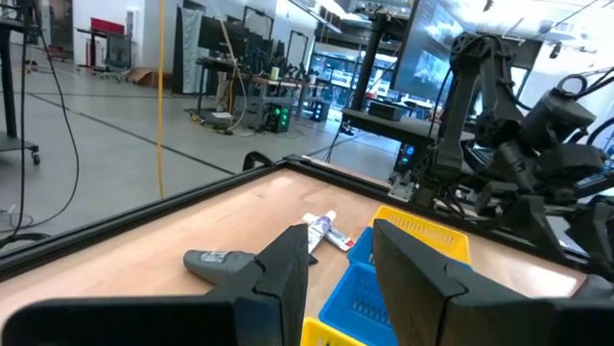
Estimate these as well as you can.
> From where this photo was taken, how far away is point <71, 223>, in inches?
71.7 in
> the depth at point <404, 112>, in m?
1.274 m
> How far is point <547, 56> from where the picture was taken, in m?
4.475 m
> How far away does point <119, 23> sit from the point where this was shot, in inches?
245.2 in
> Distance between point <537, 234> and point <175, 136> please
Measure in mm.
4152 mm
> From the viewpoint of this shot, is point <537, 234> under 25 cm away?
no
